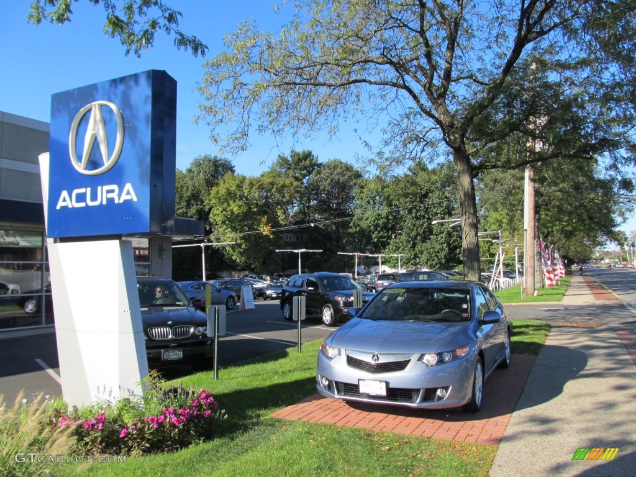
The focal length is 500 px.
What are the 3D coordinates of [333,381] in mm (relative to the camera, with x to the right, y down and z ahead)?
(176, 1587, 5547)

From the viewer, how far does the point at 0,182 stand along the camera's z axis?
41.7 feet

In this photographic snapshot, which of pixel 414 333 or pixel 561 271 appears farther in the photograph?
pixel 561 271

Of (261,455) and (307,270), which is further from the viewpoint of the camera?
(307,270)

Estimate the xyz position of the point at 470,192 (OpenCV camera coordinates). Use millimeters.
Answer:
(3425, -1039, 11188)

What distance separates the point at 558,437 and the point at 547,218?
32.9 meters

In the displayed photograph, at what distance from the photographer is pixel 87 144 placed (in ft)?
16.4

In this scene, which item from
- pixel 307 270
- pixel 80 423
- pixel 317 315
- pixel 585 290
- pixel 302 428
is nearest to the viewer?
pixel 80 423

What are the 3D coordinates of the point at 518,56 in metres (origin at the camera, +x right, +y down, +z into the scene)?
(4.56, -4.13, 11.31)

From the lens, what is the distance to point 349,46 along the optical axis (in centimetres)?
1062

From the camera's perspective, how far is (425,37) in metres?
11.1

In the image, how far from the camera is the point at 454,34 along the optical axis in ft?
36.5

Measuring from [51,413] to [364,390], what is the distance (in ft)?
9.82

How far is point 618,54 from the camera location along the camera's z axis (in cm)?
920

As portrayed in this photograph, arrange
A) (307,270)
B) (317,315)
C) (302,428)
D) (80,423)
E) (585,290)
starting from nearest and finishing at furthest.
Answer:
(80,423) < (302,428) < (317,315) < (585,290) < (307,270)

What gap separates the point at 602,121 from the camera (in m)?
10.3

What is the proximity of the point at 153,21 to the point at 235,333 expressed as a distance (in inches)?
323

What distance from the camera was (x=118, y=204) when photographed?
4742 millimetres

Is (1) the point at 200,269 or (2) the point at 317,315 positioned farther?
(1) the point at 200,269

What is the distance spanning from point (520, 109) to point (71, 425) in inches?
397

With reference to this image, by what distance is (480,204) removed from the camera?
36781 mm

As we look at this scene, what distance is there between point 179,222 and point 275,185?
131 feet

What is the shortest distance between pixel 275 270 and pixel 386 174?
4726 centimetres
